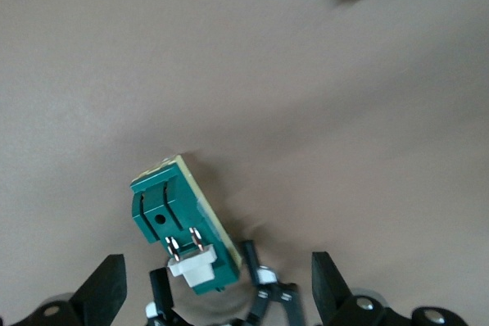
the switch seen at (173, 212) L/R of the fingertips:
Left.
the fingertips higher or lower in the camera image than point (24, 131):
Lower.
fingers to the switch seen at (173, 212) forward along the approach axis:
8 centimeters.
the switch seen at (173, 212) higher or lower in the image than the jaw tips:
Higher.
